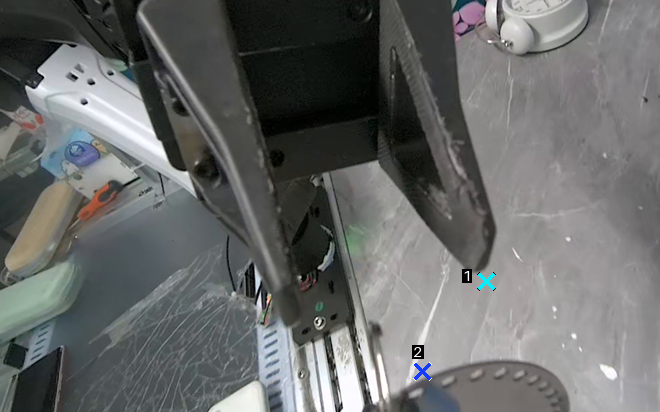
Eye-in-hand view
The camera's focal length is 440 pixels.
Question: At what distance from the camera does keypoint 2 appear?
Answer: ~16.5 inches.

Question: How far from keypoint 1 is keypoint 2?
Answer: ~4.0 inches.

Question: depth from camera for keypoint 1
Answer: ~17.1 inches.

